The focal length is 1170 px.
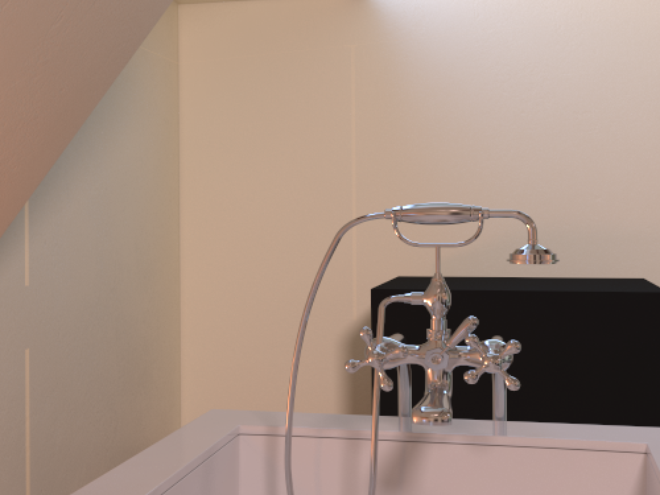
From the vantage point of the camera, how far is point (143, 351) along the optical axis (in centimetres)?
448

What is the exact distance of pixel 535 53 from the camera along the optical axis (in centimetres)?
470

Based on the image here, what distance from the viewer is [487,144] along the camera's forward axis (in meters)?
4.73

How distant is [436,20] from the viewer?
188 inches

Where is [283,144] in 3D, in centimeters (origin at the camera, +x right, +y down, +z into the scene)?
(-20, -43, 487)

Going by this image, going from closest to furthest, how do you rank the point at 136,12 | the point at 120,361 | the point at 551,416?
the point at 136,12
the point at 551,416
the point at 120,361

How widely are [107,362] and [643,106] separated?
2.26 m

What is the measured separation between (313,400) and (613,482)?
3113 millimetres

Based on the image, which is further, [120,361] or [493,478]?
[120,361]

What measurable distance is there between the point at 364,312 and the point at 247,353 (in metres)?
0.53

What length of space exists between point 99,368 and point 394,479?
2309mm

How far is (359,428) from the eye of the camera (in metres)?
1.91

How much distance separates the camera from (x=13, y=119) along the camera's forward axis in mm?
2146

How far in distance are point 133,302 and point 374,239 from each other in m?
1.05

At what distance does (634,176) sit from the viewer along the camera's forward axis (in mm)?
4647

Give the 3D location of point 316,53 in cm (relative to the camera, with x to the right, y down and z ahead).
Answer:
(-6, -80, 484)

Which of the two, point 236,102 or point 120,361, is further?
point 236,102

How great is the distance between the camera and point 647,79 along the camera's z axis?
4634mm

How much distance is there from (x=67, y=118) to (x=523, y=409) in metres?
1.85

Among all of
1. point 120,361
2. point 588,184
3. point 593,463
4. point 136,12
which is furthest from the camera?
point 588,184

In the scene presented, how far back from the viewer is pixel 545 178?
4699mm

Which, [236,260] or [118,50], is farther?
[236,260]

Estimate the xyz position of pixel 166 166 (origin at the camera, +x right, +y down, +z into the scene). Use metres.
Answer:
(-0.67, -0.33, 4.77)
